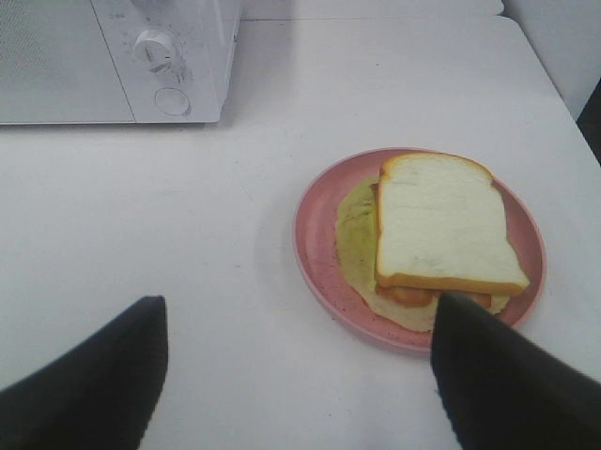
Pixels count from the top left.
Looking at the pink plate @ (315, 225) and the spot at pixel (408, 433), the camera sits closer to the spot at pixel (408, 433).
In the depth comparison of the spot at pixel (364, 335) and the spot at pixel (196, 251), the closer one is the spot at pixel (364, 335).
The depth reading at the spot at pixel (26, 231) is 45.1 cm.
